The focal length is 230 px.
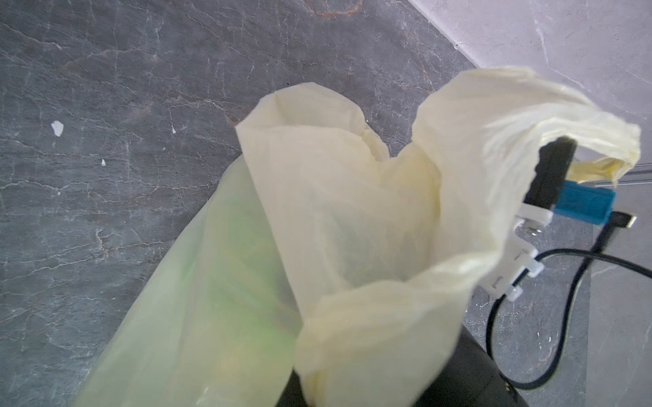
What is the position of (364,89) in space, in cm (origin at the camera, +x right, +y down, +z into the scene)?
(4.8, -12.3, 28.7)

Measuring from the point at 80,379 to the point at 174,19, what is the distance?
0.275 meters

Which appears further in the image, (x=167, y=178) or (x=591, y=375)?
(x=591, y=375)

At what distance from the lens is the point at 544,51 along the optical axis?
370 mm

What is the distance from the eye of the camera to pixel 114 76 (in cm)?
18.2

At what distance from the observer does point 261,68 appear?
0.232m

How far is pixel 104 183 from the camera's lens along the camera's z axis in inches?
6.91

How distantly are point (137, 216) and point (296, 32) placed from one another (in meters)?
0.229

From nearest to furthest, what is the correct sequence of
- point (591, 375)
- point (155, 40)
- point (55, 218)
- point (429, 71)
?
point (55, 218), point (155, 40), point (429, 71), point (591, 375)

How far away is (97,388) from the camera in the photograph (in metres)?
0.166

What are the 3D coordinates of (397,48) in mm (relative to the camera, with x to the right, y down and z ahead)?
(98, -187, 315)

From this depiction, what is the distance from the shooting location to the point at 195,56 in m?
0.207

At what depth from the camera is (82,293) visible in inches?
6.56

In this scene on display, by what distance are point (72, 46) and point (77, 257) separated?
0.149 meters

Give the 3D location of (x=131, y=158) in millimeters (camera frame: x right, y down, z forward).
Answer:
(-156, -26, 184)

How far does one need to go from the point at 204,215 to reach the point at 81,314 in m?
0.102

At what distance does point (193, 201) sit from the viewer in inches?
7.87

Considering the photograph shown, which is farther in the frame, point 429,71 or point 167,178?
point 429,71

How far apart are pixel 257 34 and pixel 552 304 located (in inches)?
27.07

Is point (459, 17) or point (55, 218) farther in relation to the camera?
point (459, 17)

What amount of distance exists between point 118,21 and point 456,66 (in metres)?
0.427

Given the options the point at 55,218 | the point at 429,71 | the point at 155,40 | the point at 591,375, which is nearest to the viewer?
the point at 55,218

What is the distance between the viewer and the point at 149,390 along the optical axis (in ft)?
0.571
